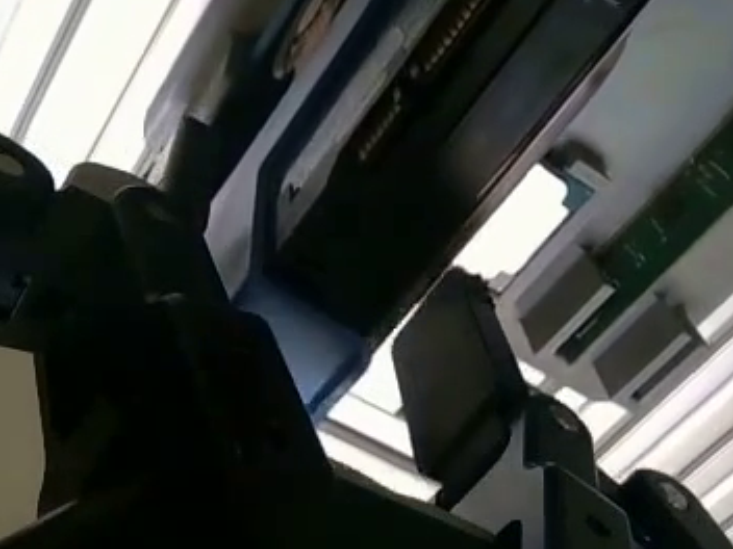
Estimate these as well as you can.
Does the spot at pixel column 409, row 533 fall at a range of less than 1 inch from the camera? Yes or no? -> No
What's the camera depth reading for the spot at pixel column 96, row 271? -> About 3.9 inches
For this image, determine the depth of the spot at pixel column 157, row 9. -> About 9.6 inches
